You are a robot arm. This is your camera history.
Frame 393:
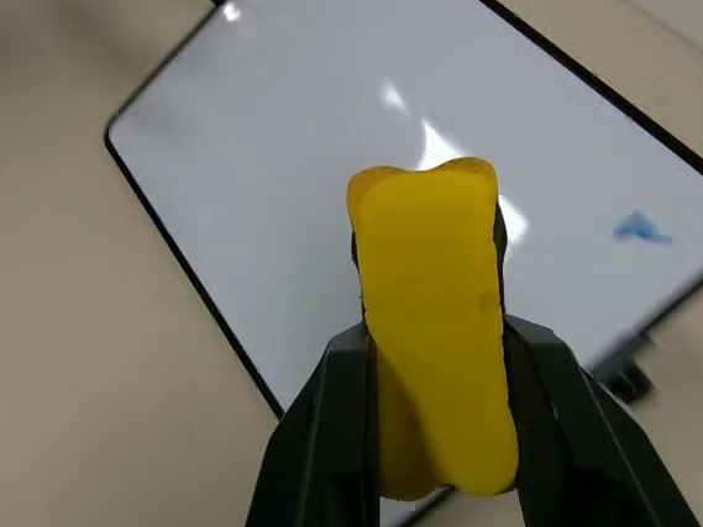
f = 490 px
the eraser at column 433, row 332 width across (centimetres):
2.3
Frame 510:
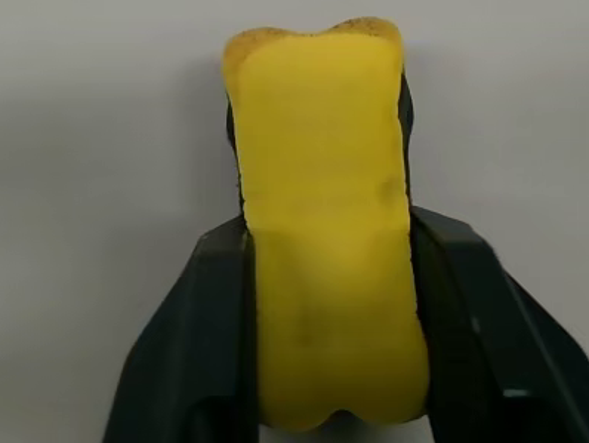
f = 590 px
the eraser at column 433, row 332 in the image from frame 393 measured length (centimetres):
5.9
